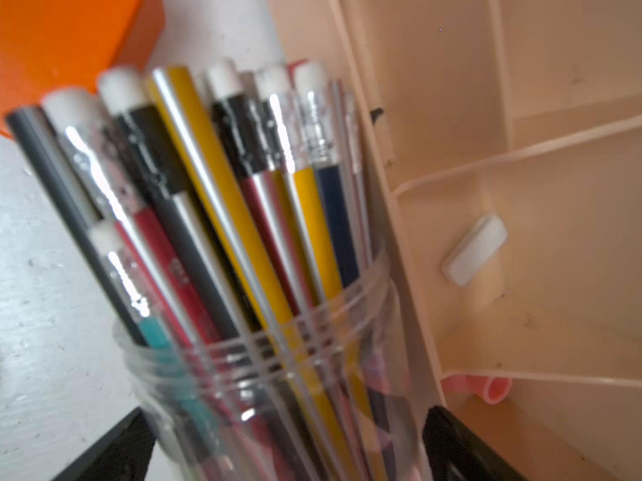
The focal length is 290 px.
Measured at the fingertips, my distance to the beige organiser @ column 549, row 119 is 12.1 cm.
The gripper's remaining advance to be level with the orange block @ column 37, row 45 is 3.0 cm.
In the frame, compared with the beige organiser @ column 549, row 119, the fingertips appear lower.
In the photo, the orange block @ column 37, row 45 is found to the left of the gripper.
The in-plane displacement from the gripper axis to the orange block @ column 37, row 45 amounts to 6.9 cm to the left and 10.1 cm up.
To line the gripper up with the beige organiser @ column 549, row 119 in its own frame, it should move 7.9 cm to the right and 8.4 cm up.
